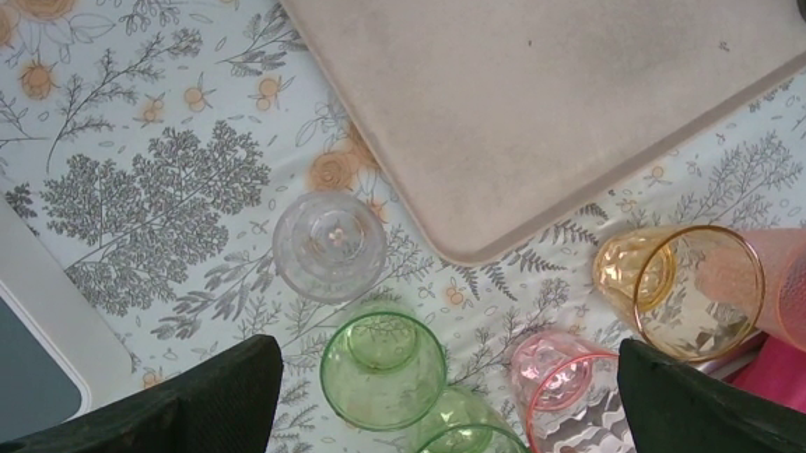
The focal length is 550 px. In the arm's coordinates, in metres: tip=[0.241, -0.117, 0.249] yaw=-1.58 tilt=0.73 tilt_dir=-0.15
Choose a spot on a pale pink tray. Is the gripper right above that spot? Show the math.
Pale pink tray: at (508, 76)
Going straight down, the gripper lands at: (408, 255)
Error right in the image ~ 0.069 m
Error up in the image ~ 0.122 m
Image right, in the arm's axes = (cos(yaw), sin(yaw)) = (cos(-1.58), sin(-1.58)) = (-0.009, -1.000)
Image up, in the arm's axes = (-sin(yaw), cos(yaw)) = (1.000, -0.009)
Move = error right * image right + error up * image up = 0.069 * (-0.009, -1.000) + 0.122 * (1.000, -0.009) = (0.121, -0.070) m
Goal = tip + move = (0.241, -0.117) + (0.121, -0.070) = (0.362, -0.187) m
Distance to move = sqrt(0.121**2 + (-0.070)**2) = 0.140 m
Lined up (within 0.02 m)? 0.140 >= 0.02, so no
